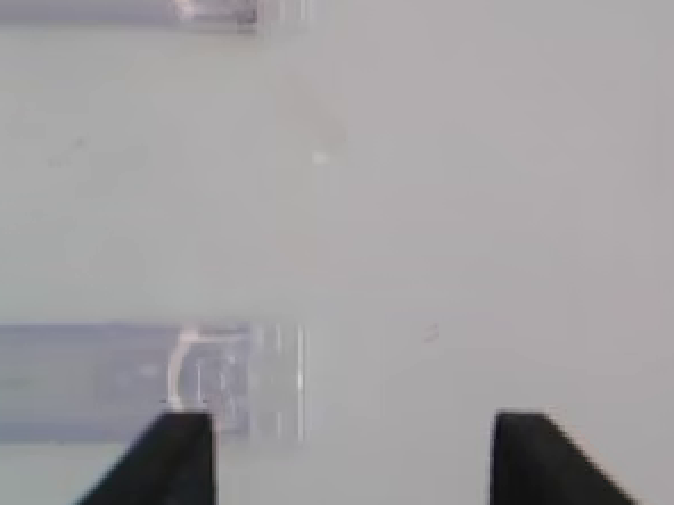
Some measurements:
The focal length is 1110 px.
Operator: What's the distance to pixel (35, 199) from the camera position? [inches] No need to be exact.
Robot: It's 13 in away.
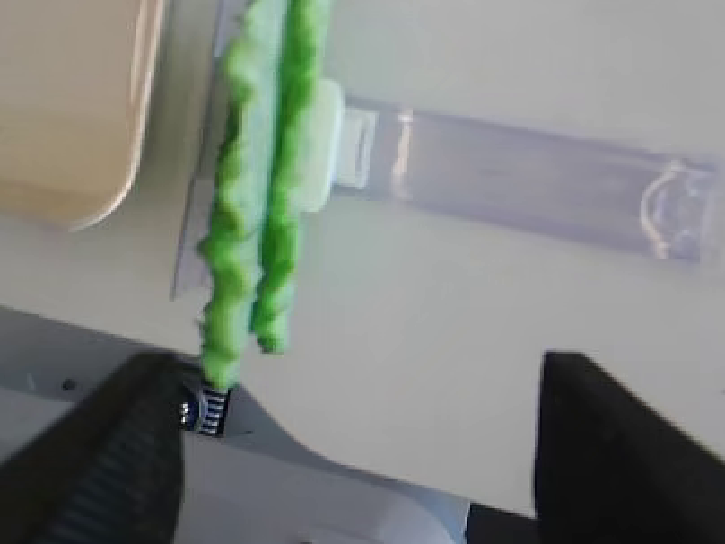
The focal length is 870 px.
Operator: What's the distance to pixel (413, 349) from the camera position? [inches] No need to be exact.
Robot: It's 12 in away.
